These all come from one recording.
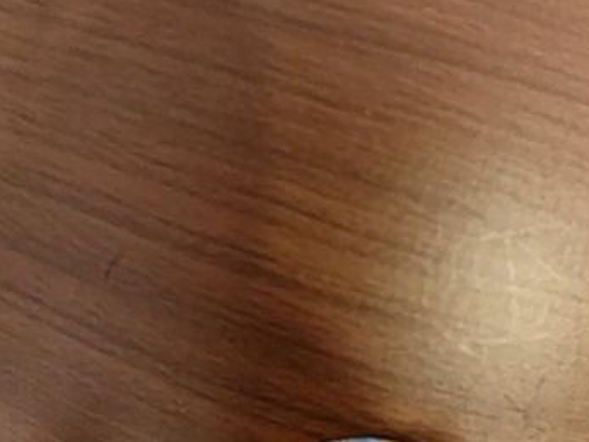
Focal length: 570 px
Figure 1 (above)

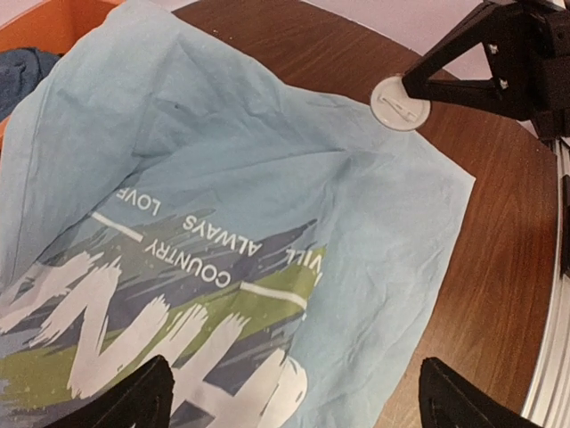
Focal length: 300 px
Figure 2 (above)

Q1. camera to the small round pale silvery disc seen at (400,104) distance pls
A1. 0.181 m

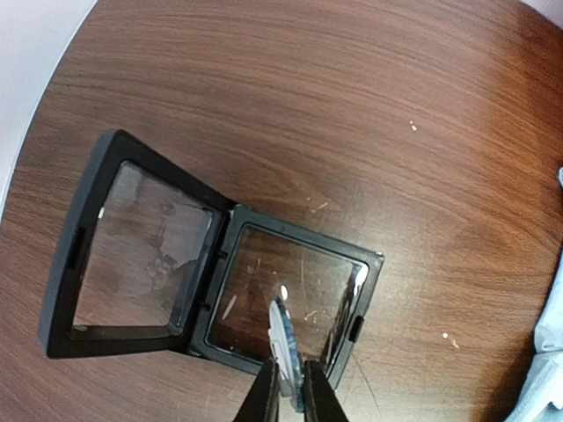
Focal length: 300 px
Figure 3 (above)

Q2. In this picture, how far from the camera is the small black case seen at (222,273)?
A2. 0.126 m

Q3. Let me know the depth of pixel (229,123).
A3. 0.140 m

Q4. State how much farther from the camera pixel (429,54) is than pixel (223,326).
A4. 0.022 m

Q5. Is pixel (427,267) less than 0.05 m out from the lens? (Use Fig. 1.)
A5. no

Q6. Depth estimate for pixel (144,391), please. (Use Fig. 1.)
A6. 0.103 m

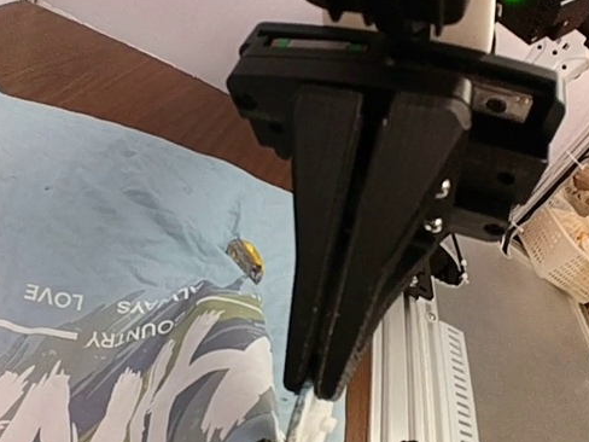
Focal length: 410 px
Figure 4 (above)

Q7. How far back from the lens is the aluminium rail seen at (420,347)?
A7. 0.387 m

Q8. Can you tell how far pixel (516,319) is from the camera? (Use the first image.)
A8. 0.096 m

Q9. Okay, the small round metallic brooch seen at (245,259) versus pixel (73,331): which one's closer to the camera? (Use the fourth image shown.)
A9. pixel (73,331)

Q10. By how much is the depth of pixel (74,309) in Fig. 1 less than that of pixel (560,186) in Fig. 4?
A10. 0.523 m

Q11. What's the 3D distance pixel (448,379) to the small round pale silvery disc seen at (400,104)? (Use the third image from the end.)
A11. 0.168 m

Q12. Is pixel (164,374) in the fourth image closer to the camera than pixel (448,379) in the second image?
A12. no

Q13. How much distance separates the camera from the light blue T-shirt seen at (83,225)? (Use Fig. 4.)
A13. 0.305 m

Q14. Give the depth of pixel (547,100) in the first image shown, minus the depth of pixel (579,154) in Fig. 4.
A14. -0.492 m

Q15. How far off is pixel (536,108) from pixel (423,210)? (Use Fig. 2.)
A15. 0.164 m

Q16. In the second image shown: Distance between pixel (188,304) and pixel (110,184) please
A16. 0.124 m

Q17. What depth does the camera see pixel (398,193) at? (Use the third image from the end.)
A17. 0.277 m

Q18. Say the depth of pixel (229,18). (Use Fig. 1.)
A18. 0.100 m

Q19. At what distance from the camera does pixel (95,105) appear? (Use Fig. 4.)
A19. 0.428 m

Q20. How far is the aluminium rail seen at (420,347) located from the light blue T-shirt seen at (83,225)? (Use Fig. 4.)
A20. 0.338 m

